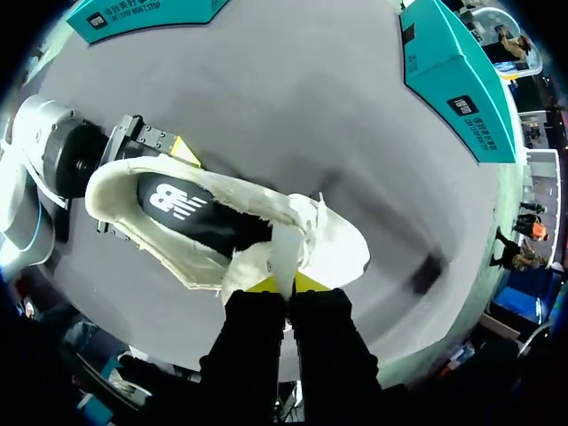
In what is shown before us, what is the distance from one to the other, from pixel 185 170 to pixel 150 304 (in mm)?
240

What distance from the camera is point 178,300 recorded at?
0.690ft

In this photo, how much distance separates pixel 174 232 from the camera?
16.6cm

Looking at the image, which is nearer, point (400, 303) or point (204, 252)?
point (204, 252)

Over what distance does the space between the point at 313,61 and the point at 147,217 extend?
29.0 centimetres

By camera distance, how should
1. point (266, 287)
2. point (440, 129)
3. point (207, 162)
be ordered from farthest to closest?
1. point (440, 129)
2. point (207, 162)
3. point (266, 287)

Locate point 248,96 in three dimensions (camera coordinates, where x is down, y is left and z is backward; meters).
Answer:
(-0.134, 0.050, -0.203)

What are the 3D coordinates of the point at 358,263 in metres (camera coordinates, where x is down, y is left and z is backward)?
(0.065, -0.077, -0.189)

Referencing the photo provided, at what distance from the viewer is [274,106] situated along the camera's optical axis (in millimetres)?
211

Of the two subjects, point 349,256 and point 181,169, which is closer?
point 181,169

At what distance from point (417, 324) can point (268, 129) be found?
0.54m

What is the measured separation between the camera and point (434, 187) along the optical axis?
0.898ft

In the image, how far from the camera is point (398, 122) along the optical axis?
0.24 m

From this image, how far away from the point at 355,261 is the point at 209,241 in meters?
0.15

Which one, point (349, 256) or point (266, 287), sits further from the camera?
point (349, 256)

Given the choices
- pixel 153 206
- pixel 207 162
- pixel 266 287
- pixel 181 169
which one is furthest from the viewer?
pixel 207 162

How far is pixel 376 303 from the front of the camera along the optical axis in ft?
0.89

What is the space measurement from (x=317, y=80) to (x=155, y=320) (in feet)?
1.45

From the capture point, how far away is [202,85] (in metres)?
0.19

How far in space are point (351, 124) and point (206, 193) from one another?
0.661 feet

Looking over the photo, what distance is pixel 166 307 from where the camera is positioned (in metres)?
0.21

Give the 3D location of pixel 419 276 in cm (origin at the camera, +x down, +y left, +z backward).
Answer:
(14.5, -26.2, -28.9)

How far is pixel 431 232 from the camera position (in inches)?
11.14
